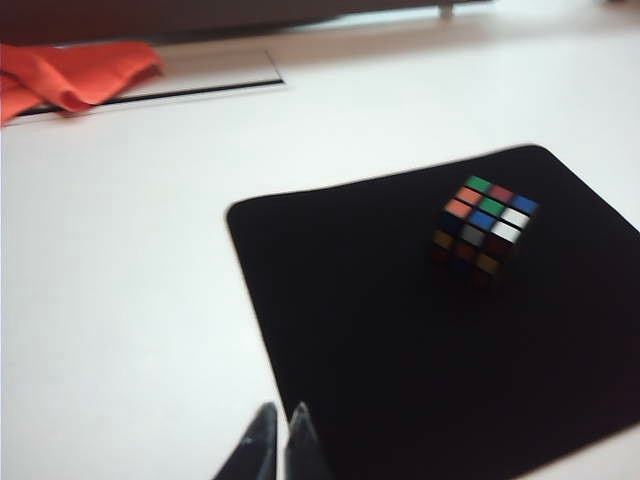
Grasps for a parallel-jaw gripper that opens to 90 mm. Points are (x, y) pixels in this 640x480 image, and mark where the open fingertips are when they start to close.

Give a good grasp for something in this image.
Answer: [[437, 213], [527, 258]]

